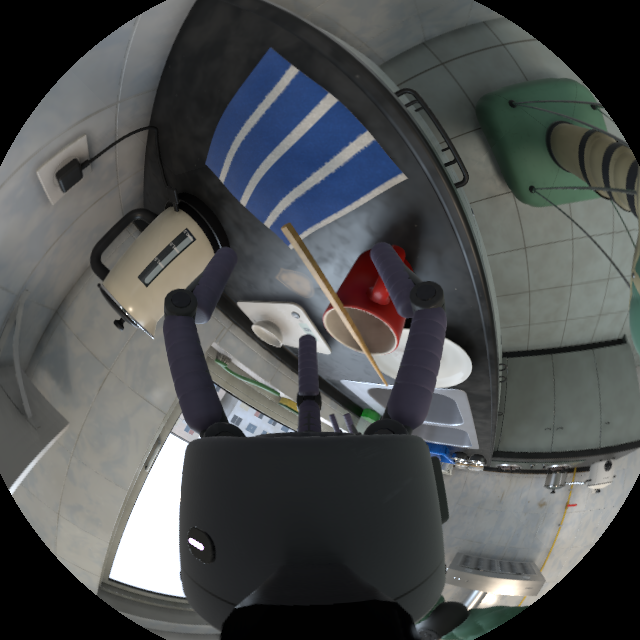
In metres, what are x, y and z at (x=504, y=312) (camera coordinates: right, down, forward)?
(1.138, -0.046, 0.974)

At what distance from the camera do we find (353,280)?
20.1cm

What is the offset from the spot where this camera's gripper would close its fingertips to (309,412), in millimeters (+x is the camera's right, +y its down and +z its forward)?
(3, 73, -8)

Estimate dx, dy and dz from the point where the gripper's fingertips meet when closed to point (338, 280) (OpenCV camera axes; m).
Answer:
(0.036, -0.040, 0.176)

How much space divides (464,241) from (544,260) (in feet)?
3.569

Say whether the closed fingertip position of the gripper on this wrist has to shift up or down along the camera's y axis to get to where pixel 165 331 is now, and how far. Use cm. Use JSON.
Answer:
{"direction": "down", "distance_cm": 2.1}

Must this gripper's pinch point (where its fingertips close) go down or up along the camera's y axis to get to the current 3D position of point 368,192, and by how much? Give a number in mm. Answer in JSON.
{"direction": "up", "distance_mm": 106}

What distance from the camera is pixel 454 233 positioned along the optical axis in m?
0.167

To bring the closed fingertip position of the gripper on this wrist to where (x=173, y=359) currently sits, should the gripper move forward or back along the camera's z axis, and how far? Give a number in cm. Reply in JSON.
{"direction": "back", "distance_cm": 7.0}

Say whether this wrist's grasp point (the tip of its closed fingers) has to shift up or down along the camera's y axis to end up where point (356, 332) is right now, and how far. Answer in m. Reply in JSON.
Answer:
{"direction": "down", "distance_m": 0.029}

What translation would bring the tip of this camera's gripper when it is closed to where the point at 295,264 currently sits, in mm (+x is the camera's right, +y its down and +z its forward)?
(-28, -68, 190)

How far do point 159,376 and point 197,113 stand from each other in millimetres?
542

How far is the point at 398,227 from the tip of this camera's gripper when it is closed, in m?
0.136

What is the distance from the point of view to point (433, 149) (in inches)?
4.85

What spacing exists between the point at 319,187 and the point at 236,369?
0.621 m

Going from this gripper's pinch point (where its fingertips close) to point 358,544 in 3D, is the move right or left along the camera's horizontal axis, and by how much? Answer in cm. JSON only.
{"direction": "right", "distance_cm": 1.6}

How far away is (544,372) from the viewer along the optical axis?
80.9 cm

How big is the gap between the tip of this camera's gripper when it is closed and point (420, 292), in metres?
0.072

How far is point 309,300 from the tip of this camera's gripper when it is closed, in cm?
25.3

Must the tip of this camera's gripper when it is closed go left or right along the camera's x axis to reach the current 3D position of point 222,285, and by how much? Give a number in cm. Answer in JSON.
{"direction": "left", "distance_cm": 3.6}
